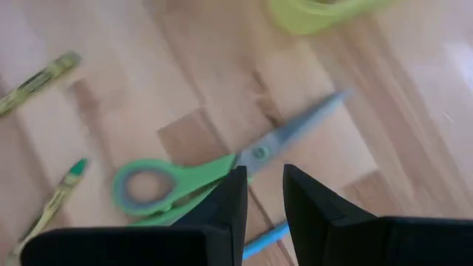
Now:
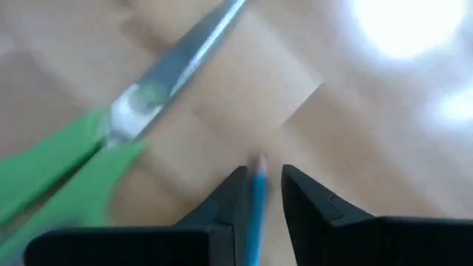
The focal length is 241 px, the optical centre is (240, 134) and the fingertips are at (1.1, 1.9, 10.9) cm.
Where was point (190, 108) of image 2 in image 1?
[287, 160]
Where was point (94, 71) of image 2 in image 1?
[236, 128]
